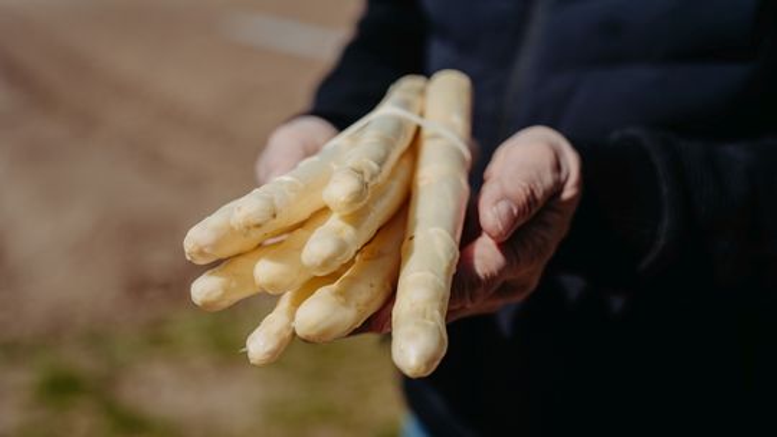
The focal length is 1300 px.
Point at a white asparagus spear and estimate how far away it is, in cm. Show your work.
Pixel: (432, 229)
Opposite edges: (412, 375), (452, 71)
Span in the image = √((452 − 412)² + (375 − 71)²) = 307 px
True span ≈ 16.0 cm
Distance from the camera = focal length × true span / span in the image = 1300 × 16.0 / 307 = 67.8 cm
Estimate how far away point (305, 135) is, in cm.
85.5
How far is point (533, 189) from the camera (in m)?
0.707
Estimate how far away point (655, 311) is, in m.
0.839
